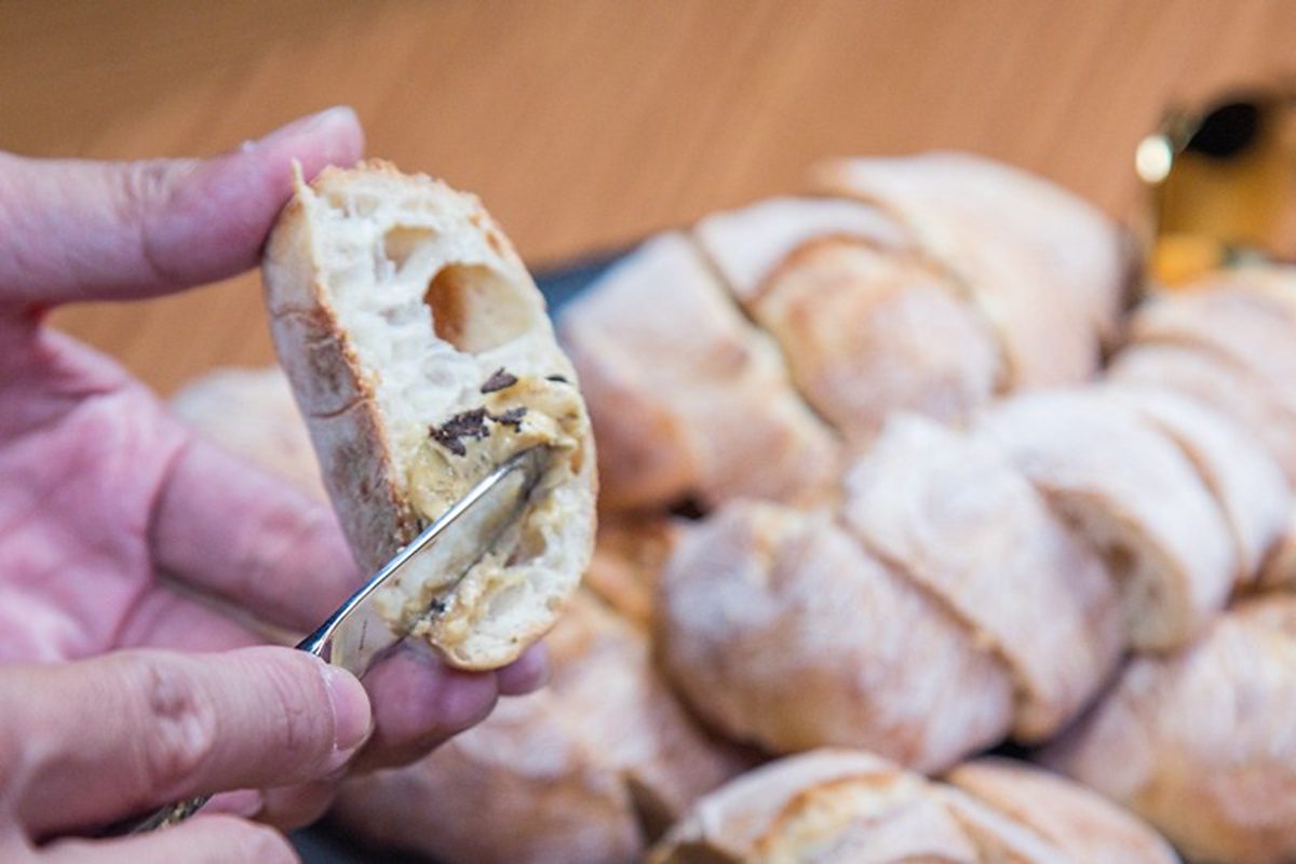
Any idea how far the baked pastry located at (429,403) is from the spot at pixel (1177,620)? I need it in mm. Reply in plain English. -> Approximately 200 mm.
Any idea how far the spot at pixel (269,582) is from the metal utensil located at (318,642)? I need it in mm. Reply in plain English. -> Approximately 100 mm.
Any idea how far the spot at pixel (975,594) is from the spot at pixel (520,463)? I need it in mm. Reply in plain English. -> Approximately 150 mm.
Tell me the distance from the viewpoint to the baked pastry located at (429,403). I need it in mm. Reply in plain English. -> Approximately 349 mm.
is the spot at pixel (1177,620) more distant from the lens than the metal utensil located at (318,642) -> yes
